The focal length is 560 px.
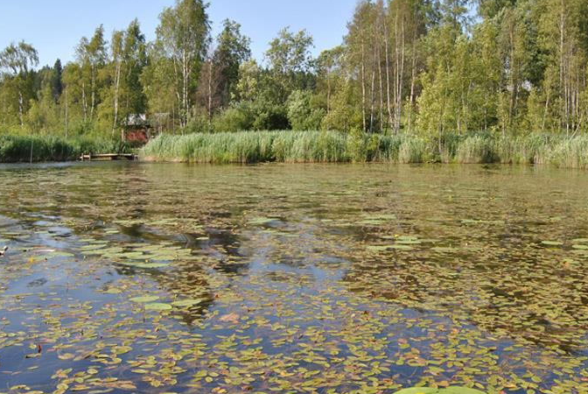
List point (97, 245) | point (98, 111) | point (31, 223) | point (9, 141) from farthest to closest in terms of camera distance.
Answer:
1. point (98, 111)
2. point (9, 141)
3. point (31, 223)
4. point (97, 245)

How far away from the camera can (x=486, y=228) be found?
702 centimetres

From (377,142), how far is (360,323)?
22.0 meters

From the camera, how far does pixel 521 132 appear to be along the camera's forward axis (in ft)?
85.3

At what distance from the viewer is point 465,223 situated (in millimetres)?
7356

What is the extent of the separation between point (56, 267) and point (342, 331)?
2.84m

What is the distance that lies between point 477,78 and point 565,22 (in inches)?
463

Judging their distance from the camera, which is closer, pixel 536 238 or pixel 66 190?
pixel 536 238

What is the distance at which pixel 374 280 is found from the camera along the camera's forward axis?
4537mm

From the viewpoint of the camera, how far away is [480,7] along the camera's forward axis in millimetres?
46918

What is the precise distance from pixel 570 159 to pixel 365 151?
8.31 metres

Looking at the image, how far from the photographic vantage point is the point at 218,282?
14.7 feet

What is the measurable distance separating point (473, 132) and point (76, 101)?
3388cm

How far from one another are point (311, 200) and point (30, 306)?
669 cm

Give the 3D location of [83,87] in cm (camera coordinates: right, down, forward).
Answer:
(-1664, -871, 4378)

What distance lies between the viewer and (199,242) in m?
6.11

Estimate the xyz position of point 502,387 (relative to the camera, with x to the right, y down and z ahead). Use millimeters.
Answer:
(965, 876, 2615)

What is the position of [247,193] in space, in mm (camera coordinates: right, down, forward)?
(-952, -89, 11361)

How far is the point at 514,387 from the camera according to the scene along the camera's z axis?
2.62m

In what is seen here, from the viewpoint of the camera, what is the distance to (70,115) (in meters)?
44.9

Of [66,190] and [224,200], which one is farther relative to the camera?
[66,190]

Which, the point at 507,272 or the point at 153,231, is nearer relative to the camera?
the point at 507,272

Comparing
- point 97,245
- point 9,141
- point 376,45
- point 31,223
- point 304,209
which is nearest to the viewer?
point 97,245
